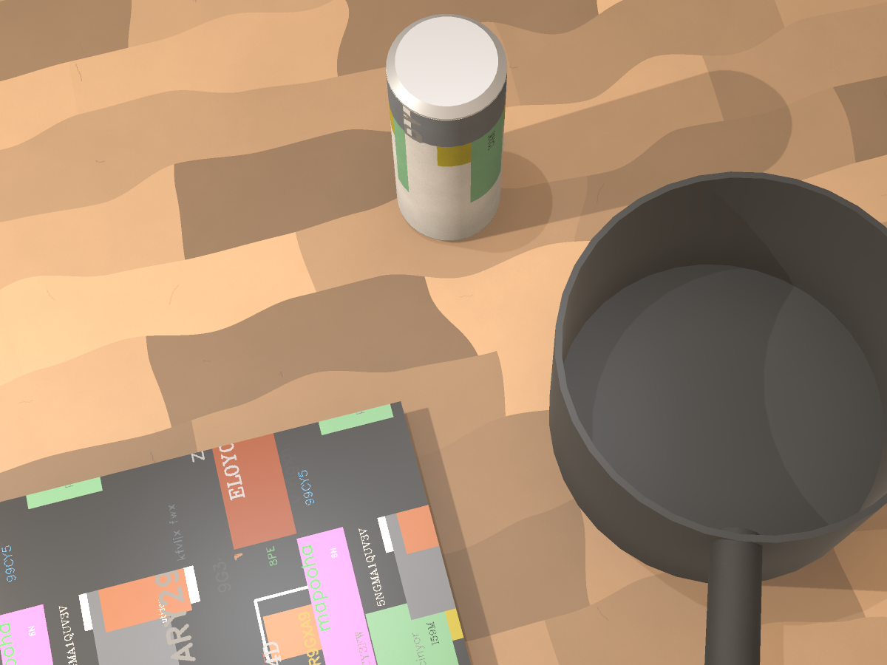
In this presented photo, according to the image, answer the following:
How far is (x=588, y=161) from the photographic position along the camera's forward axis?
792mm

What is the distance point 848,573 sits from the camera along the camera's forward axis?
712mm

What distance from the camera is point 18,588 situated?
27.54 inches

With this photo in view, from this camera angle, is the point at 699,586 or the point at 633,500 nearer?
the point at 633,500

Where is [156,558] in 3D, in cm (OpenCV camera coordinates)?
(-13.3, 10.5, 70.4)

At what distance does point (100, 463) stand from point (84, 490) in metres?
0.02

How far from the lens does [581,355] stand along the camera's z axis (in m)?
0.75

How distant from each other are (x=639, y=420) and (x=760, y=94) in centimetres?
19.7

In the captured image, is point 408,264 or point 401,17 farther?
point 401,17

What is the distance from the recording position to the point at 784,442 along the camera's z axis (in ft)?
2.40

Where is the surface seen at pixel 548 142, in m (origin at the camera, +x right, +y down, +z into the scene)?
(0.055, -0.099, 0.796)

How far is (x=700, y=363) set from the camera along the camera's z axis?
2.449 ft

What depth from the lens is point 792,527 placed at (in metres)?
0.72

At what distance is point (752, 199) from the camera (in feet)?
2.29

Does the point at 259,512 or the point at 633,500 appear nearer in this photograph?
the point at 633,500

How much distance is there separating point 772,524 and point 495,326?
165 mm

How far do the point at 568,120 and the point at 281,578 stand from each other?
28.4 cm

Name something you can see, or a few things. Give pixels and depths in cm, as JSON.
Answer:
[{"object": "can", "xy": [447, 124], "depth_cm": 65.8}]
